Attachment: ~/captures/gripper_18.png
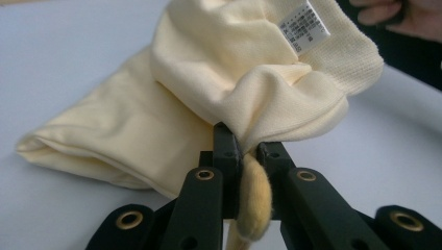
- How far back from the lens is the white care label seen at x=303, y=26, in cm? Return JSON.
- {"value_cm": 13.0}
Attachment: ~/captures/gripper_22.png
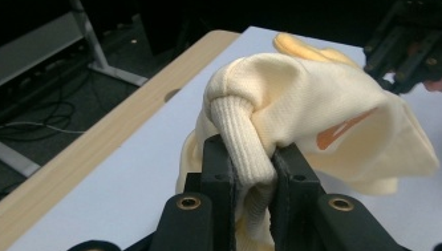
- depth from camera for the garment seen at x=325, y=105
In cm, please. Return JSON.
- {"value_cm": 10.5}
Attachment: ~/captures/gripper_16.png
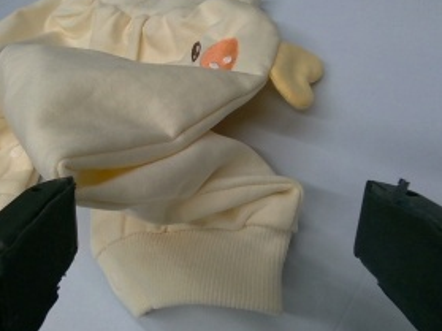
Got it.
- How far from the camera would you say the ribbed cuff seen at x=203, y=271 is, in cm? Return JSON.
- {"value_cm": 14.5}
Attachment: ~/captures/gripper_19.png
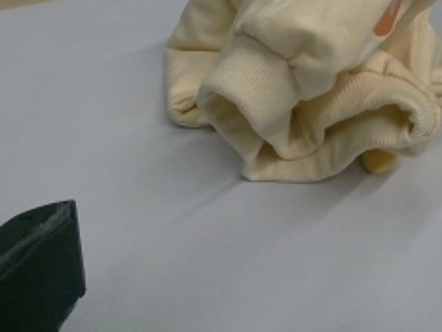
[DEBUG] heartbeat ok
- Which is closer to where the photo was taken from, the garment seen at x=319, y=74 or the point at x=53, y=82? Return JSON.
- {"value": "garment seen at x=319, y=74"}
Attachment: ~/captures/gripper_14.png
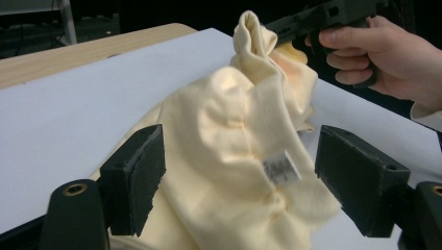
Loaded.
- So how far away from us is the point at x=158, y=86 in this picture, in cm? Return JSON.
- {"value_cm": 32.1}
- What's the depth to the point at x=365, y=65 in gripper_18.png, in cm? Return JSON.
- {"value_cm": 11.6}
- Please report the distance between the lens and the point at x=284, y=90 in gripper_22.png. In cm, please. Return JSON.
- {"value_cm": 9.7}
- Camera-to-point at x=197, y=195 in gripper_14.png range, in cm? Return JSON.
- {"value_cm": 16.0}
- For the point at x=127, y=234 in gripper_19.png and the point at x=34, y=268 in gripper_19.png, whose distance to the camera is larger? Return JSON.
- {"value": "point at x=127, y=234 in gripper_19.png"}
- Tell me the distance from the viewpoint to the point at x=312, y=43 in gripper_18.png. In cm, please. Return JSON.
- {"value_cm": 13.0}
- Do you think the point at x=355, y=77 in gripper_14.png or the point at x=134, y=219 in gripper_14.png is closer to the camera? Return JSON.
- {"value": "point at x=134, y=219 in gripper_14.png"}
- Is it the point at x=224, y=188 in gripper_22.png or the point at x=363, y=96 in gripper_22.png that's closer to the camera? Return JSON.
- {"value": "point at x=224, y=188 in gripper_22.png"}
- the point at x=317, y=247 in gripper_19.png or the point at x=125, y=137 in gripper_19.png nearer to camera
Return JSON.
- {"value": "point at x=317, y=247 in gripper_19.png"}
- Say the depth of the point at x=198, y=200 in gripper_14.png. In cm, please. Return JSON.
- {"value_cm": 15.9}
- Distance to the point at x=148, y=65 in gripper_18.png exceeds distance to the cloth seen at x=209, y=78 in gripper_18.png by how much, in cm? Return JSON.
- {"value_cm": 5.9}
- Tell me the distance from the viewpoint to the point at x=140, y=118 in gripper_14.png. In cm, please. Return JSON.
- {"value_cm": 26.5}
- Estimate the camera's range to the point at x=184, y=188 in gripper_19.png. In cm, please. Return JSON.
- {"value_cm": 22.1}
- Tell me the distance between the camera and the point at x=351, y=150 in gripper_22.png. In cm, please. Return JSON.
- {"value_cm": 16.7}
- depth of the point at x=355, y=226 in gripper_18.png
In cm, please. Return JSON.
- {"value_cm": 5.0}
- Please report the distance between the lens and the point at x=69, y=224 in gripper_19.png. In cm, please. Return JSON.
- {"value_cm": 8.3}
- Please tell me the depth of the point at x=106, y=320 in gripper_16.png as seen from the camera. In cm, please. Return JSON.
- {"value_cm": 16.3}
